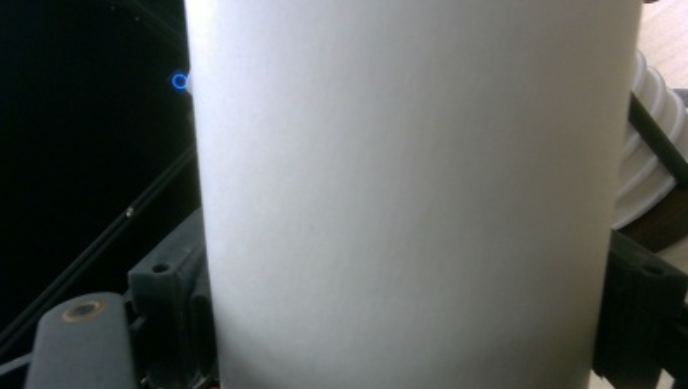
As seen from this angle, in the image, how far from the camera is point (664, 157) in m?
0.144

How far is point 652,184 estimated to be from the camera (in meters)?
0.151

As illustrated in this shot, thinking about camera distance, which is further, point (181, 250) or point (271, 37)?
point (181, 250)

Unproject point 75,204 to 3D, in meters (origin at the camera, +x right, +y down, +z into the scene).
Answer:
(-0.818, 0.029, 1.154)

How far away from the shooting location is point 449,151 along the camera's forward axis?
0.155ft

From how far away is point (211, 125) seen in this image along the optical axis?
57mm

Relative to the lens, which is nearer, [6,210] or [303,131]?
[303,131]

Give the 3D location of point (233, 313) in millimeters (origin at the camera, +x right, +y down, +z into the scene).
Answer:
(-18, 19, 62)

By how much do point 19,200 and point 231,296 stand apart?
137.8 centimetres

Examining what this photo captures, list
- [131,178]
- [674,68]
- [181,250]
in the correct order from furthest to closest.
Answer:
[131,178] → [674,68] → [181,250]

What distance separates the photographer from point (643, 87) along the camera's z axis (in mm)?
145

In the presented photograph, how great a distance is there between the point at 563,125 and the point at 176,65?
1.675 m

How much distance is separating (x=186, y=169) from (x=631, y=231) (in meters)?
1.390

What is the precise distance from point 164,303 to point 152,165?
55.14 inches

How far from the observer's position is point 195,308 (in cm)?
6.8

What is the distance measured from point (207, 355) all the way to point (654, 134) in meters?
0.167

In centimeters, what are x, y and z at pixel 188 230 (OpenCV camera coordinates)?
(-3.3, 0.8, 8.1)

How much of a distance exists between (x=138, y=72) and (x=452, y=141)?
161.6 cm

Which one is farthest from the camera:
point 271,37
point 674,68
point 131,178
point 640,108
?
point 131,178

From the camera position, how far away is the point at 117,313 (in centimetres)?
6.1

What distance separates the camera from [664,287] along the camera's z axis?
6.3cm

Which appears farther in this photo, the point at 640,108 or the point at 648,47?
the point at 648,47

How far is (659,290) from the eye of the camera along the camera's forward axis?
0.063 m
